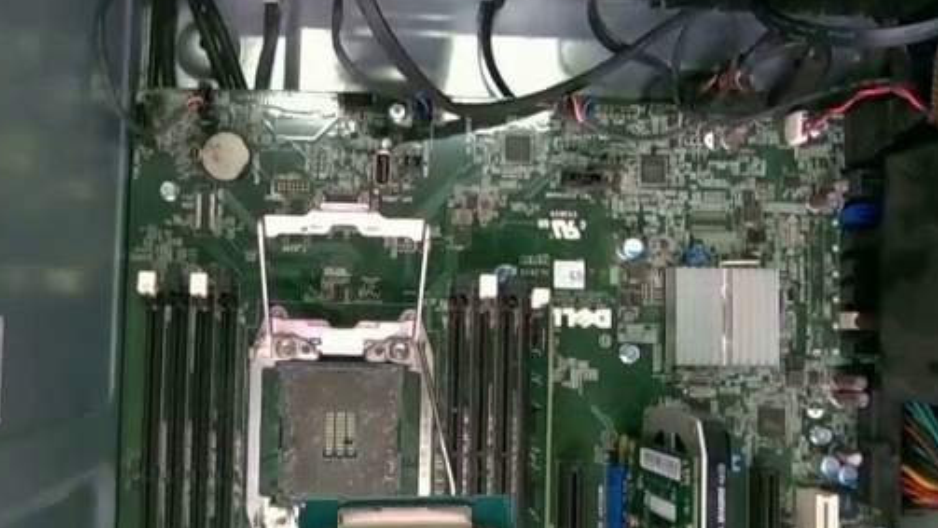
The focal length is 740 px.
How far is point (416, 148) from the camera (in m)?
0.313
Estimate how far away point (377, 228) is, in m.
0.266
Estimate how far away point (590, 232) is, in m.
0.313
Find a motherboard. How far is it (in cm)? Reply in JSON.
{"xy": [577, 316], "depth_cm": 31.1}
